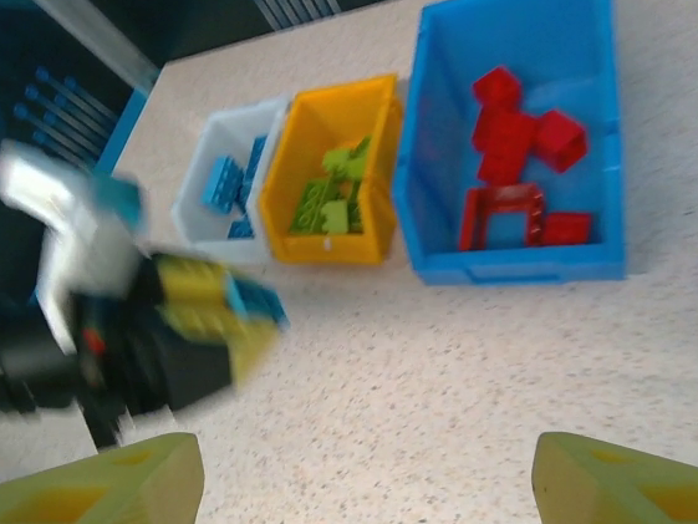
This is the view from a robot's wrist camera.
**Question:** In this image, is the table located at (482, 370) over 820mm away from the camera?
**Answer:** No.

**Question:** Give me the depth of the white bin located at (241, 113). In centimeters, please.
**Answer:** Roughly 56.7cm.

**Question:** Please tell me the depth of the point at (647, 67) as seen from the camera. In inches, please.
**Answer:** Roughly 17.1in.

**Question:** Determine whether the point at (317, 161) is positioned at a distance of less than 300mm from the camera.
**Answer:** No.

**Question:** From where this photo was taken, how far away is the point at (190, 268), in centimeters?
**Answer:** Roughly 28.1cm.

